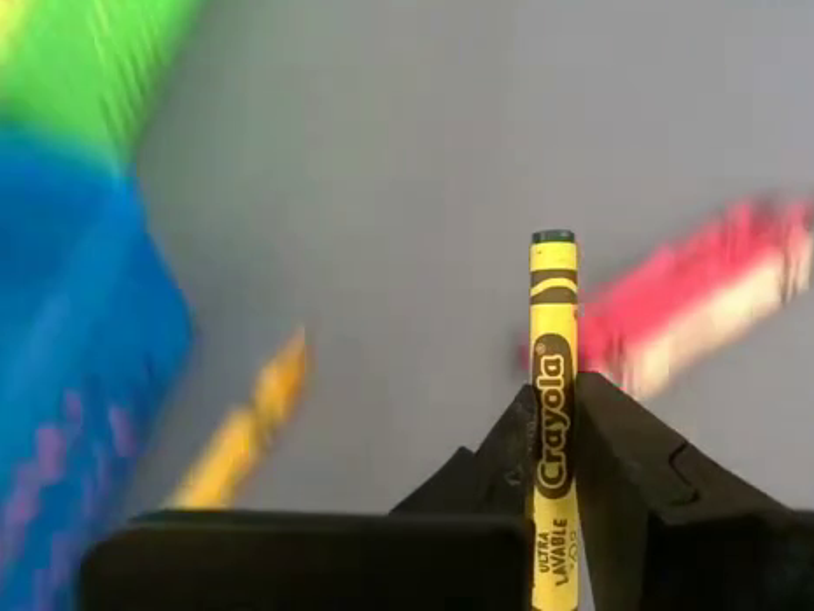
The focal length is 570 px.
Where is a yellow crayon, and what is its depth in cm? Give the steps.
Pixel: (245, 435)
Edge pixels: (231, 415), (271, 442)
Size in pixels = sqrt((271 - 231)^2 + (442 - 415)^2) = 48 px
True size ≈ 1.3 cm
Depth = focal length * true size / size in pixels = 570 * 1.3 / 48 = 15.4 cm
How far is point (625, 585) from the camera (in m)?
0.06
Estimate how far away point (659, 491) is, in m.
0.06
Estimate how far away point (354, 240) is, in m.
0.17
